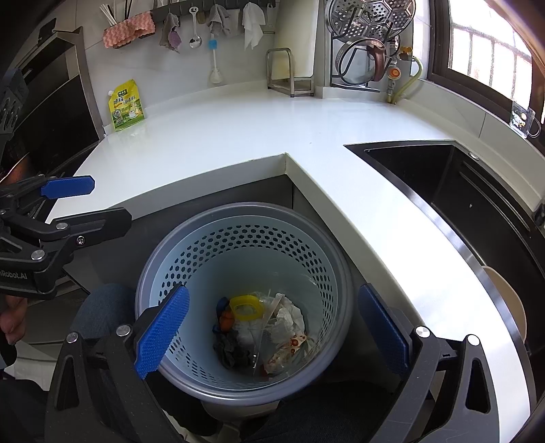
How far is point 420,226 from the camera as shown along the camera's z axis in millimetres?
176

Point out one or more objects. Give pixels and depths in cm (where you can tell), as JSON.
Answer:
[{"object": "black sink", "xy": [477, 190]}, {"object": "grey perforated trash basket", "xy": [340, 269], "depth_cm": 22.6}, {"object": "white L-shaped counter", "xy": [238, 133], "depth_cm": 34.0}, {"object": "yellow-green pouch", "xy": [125, 105], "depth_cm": 50.1}]

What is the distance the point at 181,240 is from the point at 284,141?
21.7 cm

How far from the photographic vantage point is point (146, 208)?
25.3 centimetres

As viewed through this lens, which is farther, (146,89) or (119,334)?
(146,89)

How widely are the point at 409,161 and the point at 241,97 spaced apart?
1.758 ft

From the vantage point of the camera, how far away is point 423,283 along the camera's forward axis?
135 mm

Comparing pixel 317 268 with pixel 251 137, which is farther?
pixel 251 137

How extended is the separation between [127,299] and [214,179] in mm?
283

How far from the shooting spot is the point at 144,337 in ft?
0.21

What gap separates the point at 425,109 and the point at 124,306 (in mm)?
969

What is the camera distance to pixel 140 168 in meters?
0.28

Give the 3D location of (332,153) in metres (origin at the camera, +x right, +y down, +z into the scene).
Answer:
(0.084, -0.113, 0.275)

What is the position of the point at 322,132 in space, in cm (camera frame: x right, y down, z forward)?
(8.6, -17.7, 33.2)

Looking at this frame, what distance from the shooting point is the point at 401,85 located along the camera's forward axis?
1.629ft

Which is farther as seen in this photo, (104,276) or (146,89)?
(146,89)

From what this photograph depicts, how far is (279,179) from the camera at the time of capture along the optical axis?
0.32 metres

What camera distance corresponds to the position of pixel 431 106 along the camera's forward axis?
0.45 meters
